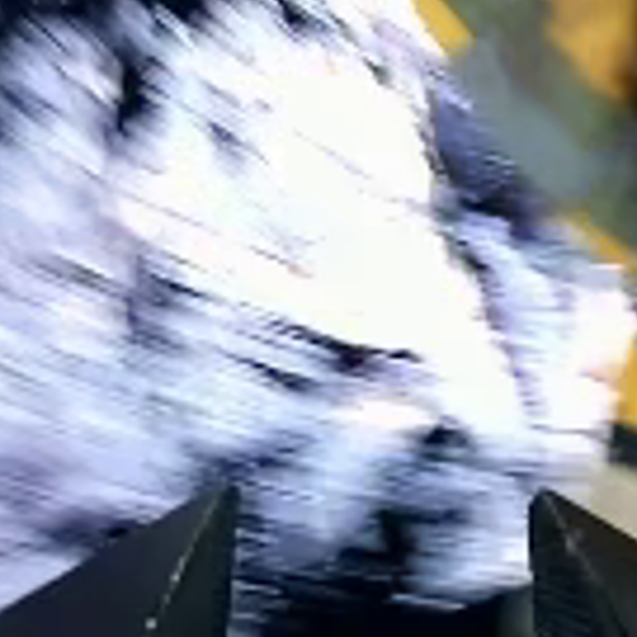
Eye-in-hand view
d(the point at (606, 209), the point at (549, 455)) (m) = 0.074
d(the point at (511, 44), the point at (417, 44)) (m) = 0.030
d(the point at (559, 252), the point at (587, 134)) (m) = 0.038
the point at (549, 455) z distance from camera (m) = 0.333
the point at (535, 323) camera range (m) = 0.340
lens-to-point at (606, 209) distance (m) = 0.325
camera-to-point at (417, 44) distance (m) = 0.348
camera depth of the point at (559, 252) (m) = 0.340
